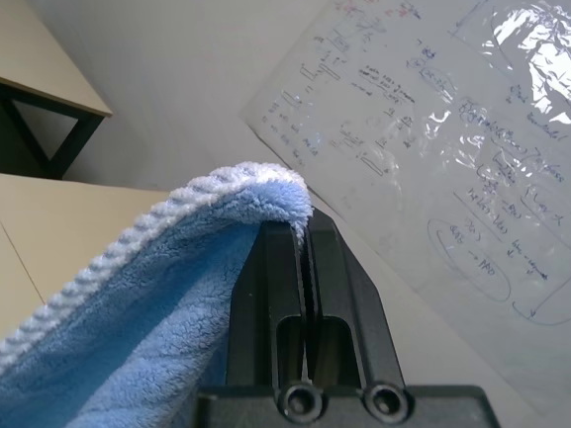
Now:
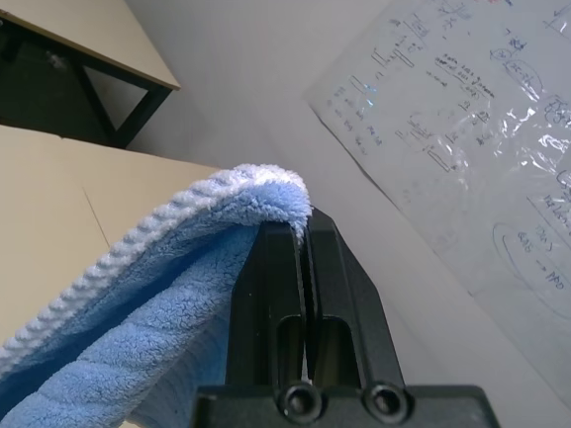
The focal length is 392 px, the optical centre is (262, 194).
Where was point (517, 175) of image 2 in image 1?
[442, 173]
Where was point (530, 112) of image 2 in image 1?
[447, 113]
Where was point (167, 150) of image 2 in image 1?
[107, 179]
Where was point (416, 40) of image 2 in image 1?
[339, 54]
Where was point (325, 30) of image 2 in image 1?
[254, 49]
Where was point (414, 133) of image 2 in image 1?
[346, 142]
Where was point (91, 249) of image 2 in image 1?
[13, 284]
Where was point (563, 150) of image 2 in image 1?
[479, 146]
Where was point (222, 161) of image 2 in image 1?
[163, 184]
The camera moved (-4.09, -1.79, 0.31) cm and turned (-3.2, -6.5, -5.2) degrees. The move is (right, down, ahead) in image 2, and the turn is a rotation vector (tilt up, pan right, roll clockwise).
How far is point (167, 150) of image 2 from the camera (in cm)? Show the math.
In image 1: (107, 179)
Lens distortion: small
Without the rotation = (107, 179) rotated by (3.2, 6.5, 5.2) degrees = (159, 146)
Shift in x = 159 - 167 = -8 px, too small to triangulate
Depth by eye: about 175.3 cm
